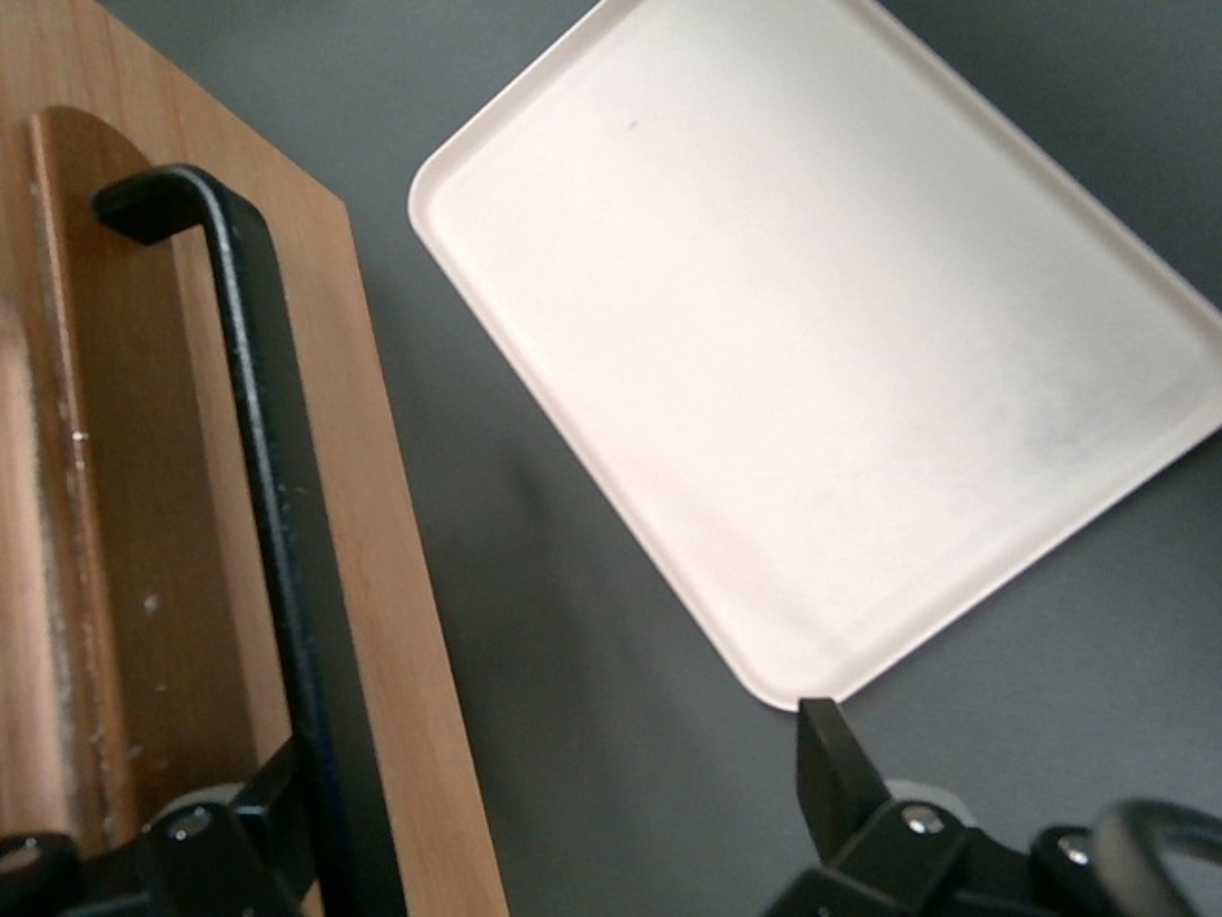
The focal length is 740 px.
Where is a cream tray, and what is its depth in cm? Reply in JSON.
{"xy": [821, 344], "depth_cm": 38.3}
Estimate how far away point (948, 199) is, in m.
0.376
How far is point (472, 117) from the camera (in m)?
0.453
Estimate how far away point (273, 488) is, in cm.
13.1
